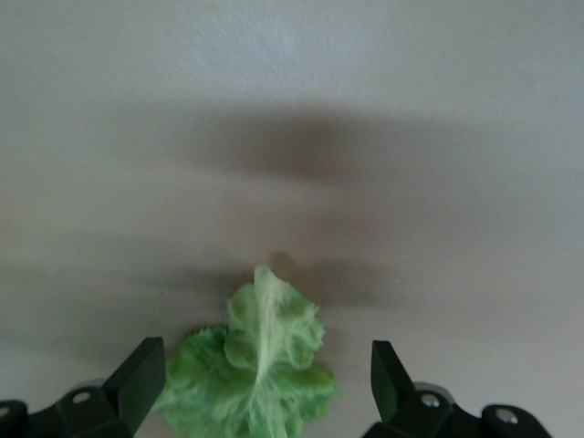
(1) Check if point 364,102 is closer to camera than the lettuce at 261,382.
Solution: yes
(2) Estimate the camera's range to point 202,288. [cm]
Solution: Roughly 22.0 cm.
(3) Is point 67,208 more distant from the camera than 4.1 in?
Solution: yes
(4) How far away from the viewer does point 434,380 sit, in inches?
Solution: Close to 9.7 in.
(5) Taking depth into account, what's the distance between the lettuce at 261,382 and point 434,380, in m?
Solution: Best guess: 0.122 m.
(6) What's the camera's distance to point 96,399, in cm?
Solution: 10.6 cm, roughly.
